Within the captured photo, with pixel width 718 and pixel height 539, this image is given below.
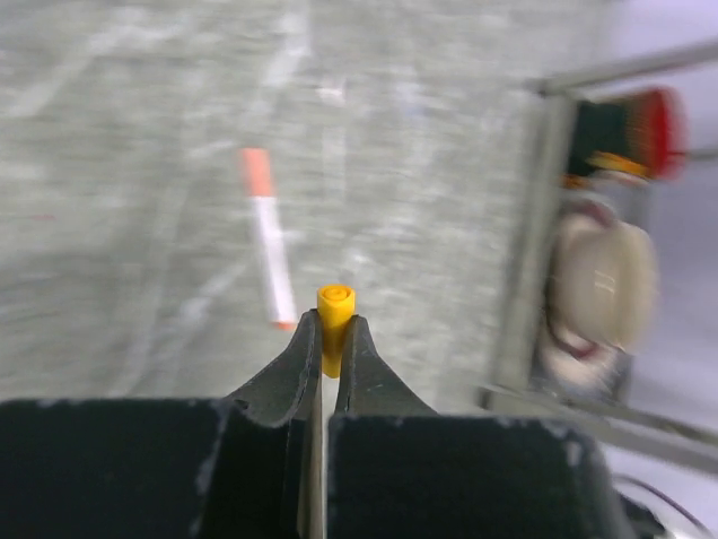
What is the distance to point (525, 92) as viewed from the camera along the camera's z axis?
1.790 feet

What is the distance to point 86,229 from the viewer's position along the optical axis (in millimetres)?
227

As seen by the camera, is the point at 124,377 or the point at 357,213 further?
the point at 357,213

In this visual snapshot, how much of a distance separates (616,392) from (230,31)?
687 millimetres

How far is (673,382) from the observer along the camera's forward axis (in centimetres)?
73.1

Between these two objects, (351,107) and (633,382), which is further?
(633,382)

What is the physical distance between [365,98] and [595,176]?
31.4 cm

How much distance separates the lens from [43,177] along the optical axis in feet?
0.698

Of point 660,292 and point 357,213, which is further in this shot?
point 660,292

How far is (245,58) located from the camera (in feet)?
0.932

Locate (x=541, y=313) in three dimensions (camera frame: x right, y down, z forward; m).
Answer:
(0.209, 0.050, 0.504)

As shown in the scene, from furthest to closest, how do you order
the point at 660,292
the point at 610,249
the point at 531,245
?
the point at 660,292 > the point at 610,249 > the point at 531,245

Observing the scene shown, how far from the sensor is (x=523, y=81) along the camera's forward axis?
1.772 feet

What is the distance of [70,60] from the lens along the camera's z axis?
8.59 inches

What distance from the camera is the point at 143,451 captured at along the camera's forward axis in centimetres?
3.1

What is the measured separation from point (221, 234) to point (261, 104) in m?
0.091

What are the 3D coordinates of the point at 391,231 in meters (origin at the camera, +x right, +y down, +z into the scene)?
(0.028, -0.033, 0.387)

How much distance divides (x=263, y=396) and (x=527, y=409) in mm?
448

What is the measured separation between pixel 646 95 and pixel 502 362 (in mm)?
321

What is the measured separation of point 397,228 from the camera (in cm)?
39.3

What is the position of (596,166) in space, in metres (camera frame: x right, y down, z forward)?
(0.270, -0.117, 0.500)

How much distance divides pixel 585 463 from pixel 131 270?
25.5 centimetres

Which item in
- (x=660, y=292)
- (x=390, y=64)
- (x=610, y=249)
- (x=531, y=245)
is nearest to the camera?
(x=390, y=64)
